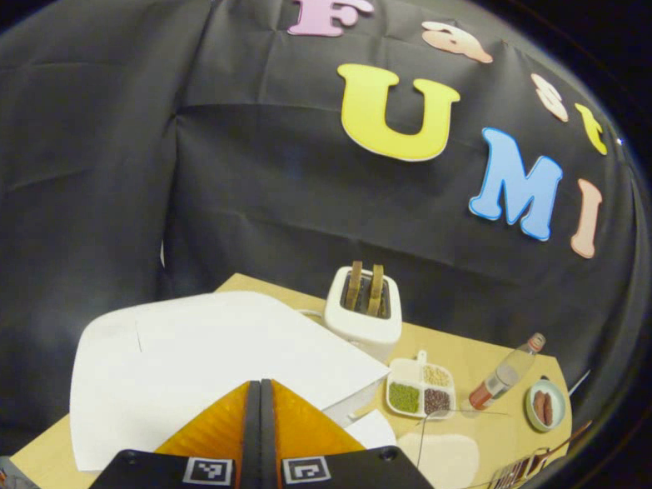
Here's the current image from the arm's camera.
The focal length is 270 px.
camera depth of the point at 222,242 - 33 in.
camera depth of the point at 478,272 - 31 in.
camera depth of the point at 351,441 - 3 in.
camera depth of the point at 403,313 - 34 in.
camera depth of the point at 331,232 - 31 in.
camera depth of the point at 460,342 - 27 in.
